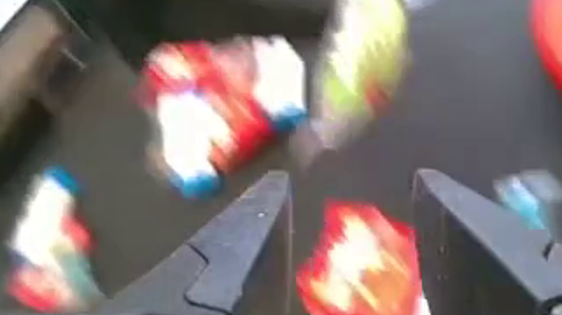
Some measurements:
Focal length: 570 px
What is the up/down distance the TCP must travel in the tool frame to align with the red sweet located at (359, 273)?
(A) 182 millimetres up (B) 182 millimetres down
B
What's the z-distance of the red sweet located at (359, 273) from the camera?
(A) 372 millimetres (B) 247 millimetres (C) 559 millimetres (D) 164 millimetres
A
